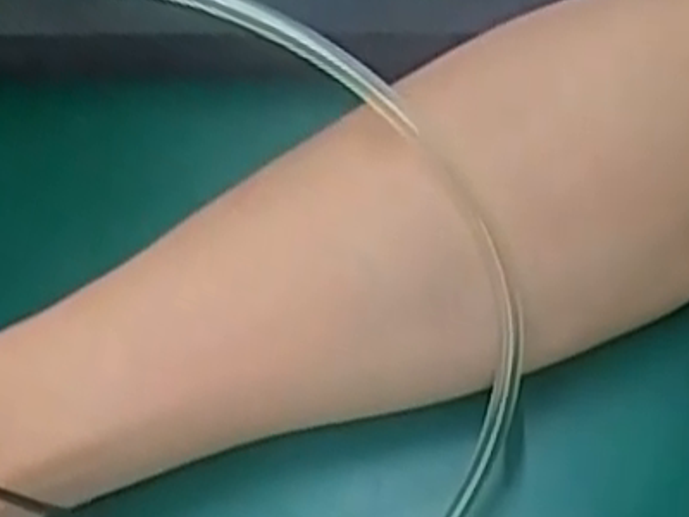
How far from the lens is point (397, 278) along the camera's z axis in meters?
0.293

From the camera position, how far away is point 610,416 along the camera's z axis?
0.330 metres

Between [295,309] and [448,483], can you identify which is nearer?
[295,309]

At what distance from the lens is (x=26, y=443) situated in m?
0.300

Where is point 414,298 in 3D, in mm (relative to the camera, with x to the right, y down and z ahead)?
(18, 10, 295)

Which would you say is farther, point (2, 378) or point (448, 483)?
point (448, 483)

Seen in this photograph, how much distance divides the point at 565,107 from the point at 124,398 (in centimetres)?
13.2

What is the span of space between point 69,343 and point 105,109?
0.436 ft

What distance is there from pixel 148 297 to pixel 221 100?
0.388 ft

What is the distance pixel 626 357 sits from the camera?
33.4cm

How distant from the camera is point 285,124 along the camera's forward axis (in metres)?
0.406

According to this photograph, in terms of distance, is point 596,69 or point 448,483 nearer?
point 596,69

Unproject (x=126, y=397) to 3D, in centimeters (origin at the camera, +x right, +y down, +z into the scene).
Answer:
(-5.4, 3.5, 29.9)

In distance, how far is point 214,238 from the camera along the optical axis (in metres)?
0.308

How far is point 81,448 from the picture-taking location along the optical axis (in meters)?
0.303

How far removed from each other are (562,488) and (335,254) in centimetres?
9.5

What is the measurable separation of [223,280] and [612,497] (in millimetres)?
125

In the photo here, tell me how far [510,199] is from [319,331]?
0.058 m

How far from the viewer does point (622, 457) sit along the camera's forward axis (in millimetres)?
328

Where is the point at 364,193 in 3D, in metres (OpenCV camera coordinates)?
(0.005, -0.016, 0.299)

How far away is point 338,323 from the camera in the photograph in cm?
29.4
